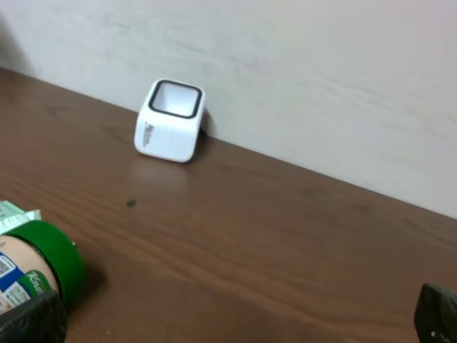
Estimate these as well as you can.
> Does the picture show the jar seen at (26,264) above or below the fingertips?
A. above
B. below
A. above
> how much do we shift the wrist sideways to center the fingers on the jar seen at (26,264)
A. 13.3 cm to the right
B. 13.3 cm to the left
B. 13.3 cm to the left
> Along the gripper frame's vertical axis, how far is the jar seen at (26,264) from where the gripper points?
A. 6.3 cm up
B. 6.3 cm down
B. 6.3 cm down
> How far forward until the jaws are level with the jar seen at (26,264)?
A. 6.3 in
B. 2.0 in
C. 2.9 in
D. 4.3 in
D. 4.3 in
